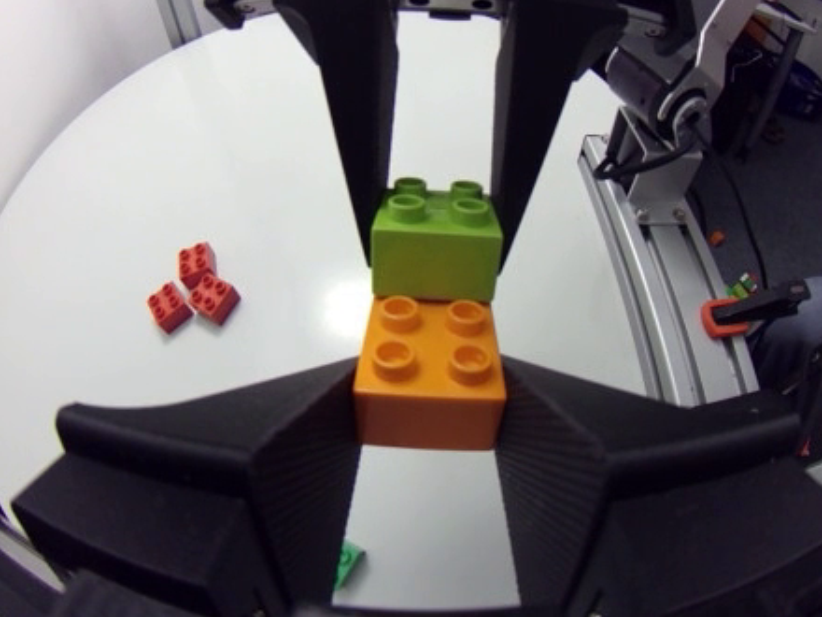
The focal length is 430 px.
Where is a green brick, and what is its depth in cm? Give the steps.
Location: (434, 230)
Endpoints: (370, 235), (501, 244)
Size in pixels = √((501 − 370)² + (244 − 235)²) = 131 px
True size ≈ 3.1 cm
Distance from the camera = focal length × true size ÷ size in pixels = 430 × 3.1 ÷ 131 = 10.2 cm
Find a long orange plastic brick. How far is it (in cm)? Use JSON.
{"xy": [430, 389], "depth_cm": 8.3}
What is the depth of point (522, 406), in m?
0.07
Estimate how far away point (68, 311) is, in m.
0.33
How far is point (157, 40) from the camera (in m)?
0.89
